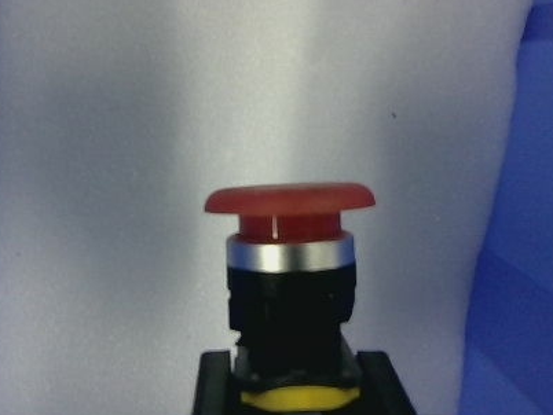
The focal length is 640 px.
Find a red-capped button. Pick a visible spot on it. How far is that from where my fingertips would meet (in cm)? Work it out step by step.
Where the fingertips would meet: at (294, 394), depth ≈ 16.0 cm
Red-capped button: at (278, 213), depth ≈ 14.3 cm
Ahead = object depth − fingertip depth = 14.3 − 16.0 = -1.7 cm
Right of the fingertips ≈ -0.5 cm
Down from the fingertips ≈ -4.7 cm
Straight-line distance = √(ahead² + right² + down²) = √((-1.7)² + (-0.5)² + (-4.7)²) = 5.0 cm
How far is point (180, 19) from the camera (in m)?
0.21
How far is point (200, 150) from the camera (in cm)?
21.9
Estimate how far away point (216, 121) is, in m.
0.22
